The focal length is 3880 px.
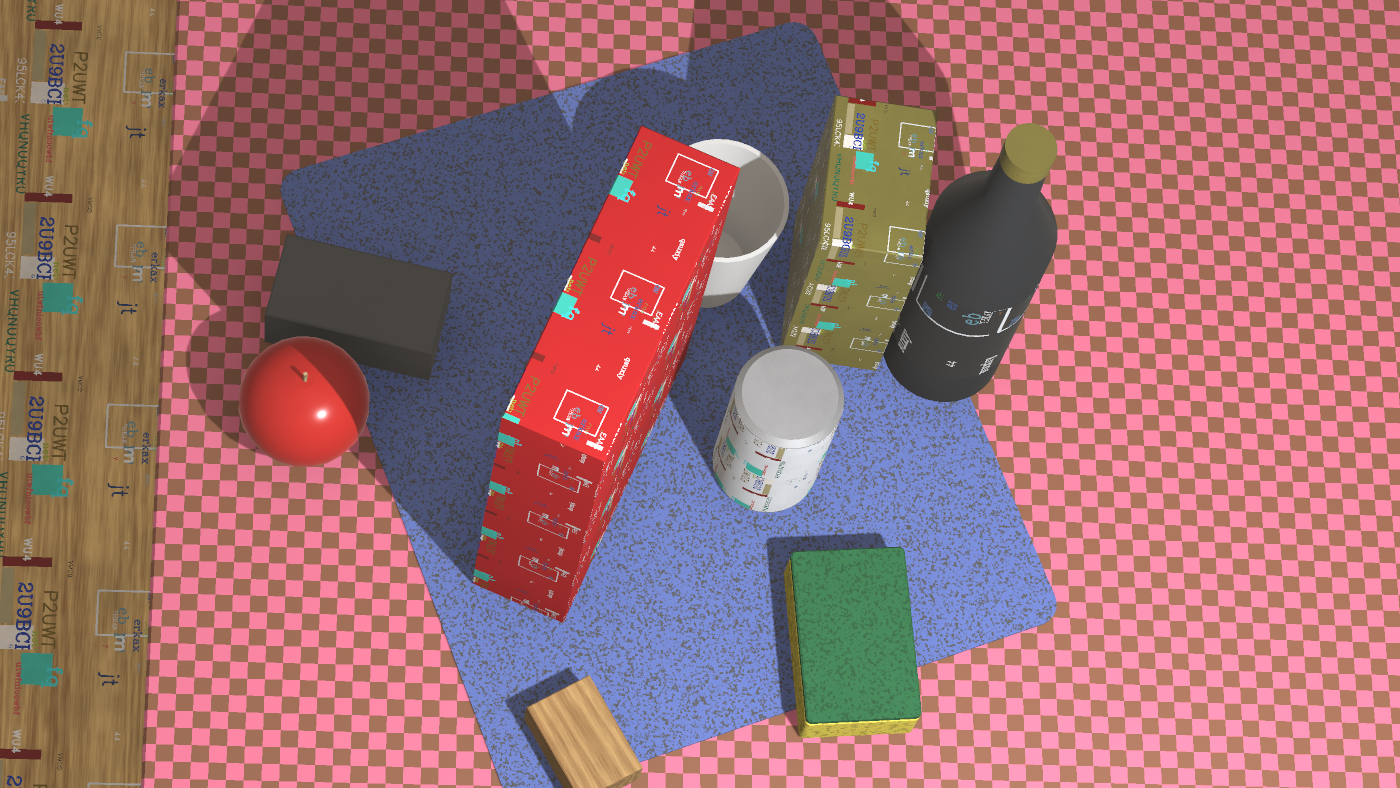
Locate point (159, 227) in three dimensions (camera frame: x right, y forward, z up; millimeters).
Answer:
(-473, 3390, 146)

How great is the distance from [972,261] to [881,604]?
229 mm

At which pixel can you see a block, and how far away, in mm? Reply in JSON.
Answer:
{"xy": [359, 305], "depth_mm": 2375}

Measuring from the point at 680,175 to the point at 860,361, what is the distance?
31.0 cm

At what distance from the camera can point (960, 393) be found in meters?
2.434

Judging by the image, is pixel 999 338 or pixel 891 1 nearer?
pixel 999 338

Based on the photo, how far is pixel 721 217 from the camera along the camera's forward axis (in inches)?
86.35

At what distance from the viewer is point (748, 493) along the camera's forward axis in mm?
2377

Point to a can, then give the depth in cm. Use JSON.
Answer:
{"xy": [777, 428], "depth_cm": 229.5}

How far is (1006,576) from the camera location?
7.899ft

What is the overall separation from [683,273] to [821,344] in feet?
0.948

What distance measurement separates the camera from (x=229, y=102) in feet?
8.094

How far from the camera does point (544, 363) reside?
2115 millimetres

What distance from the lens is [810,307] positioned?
2.366m

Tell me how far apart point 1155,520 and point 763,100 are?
0.372 m

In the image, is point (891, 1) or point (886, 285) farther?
point (891, 1)

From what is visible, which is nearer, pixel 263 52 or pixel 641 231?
pixel 641 231

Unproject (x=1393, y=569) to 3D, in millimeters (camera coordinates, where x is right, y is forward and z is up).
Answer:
(437, 2440, -110)

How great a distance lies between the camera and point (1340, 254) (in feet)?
8.254
